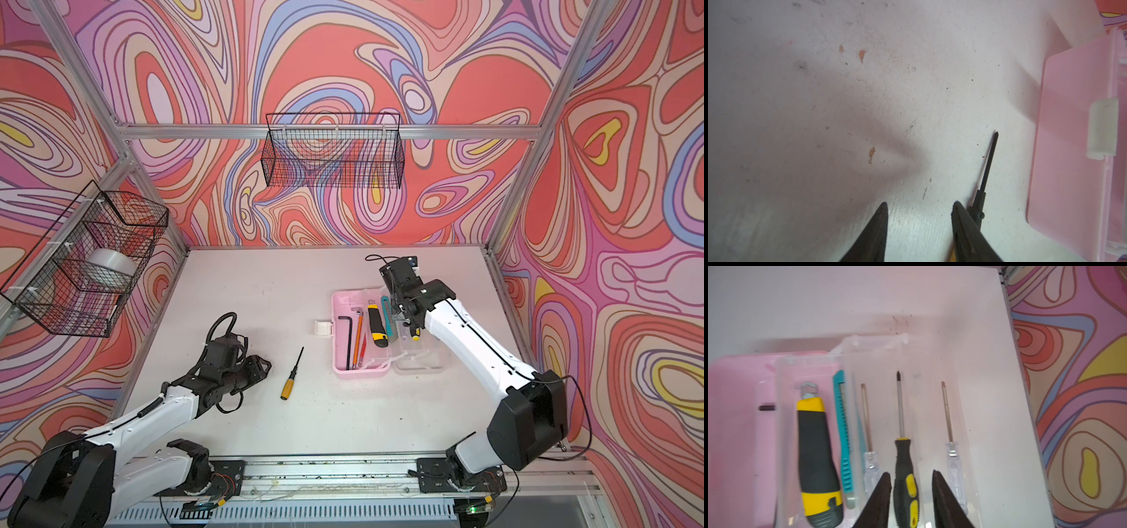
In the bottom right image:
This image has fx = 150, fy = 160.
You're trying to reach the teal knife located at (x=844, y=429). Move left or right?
left
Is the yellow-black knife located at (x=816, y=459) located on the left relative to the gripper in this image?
yes
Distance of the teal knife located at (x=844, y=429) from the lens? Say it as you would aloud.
eighteen centimetres
